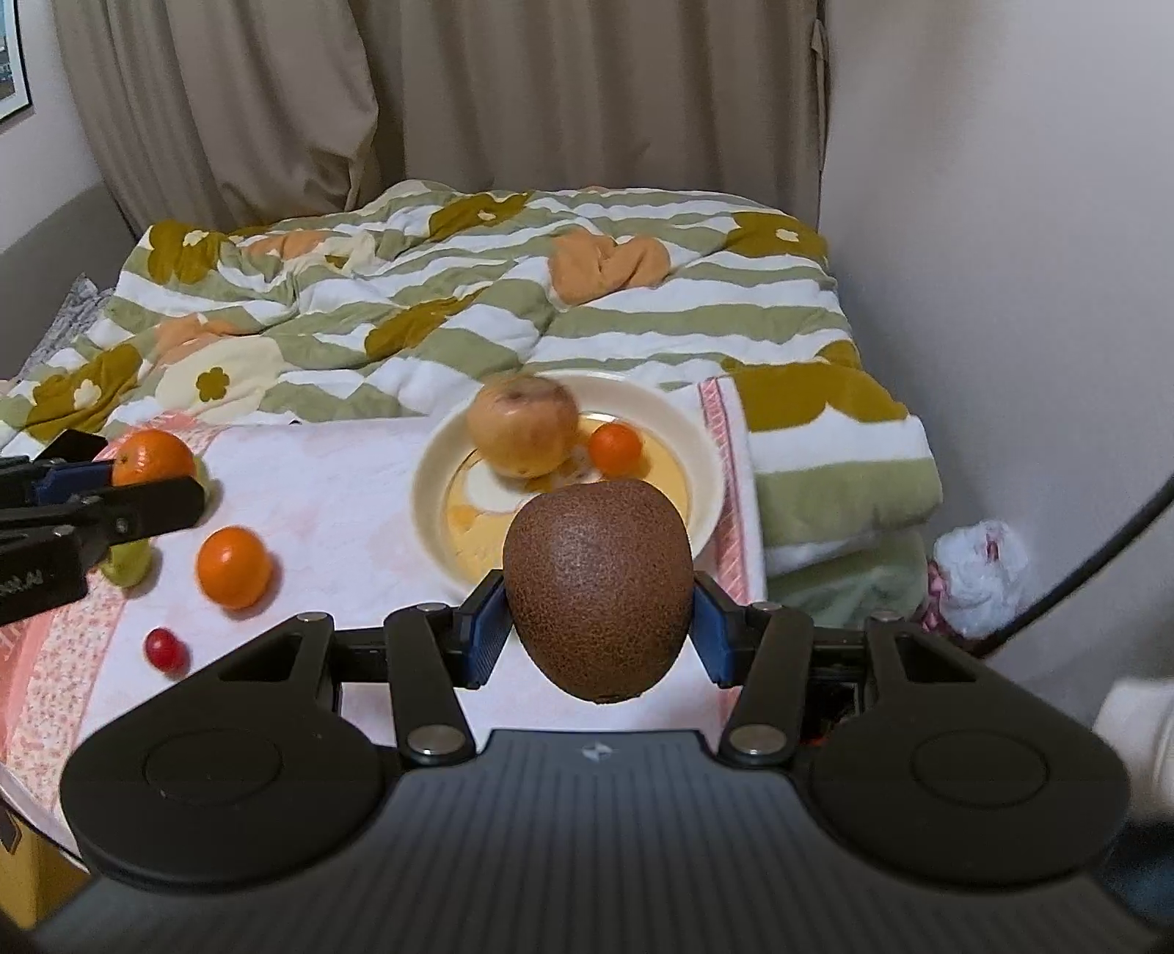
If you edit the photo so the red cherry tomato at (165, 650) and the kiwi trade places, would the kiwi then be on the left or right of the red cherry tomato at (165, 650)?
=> left
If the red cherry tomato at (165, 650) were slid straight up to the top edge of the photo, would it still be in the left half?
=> yes
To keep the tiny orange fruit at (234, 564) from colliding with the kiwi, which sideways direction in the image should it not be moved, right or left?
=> right
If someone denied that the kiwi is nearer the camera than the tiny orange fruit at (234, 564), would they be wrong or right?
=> wrong
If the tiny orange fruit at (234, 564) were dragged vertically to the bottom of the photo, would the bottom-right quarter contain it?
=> no
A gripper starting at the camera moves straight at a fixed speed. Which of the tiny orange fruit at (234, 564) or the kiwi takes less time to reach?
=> the kiwi
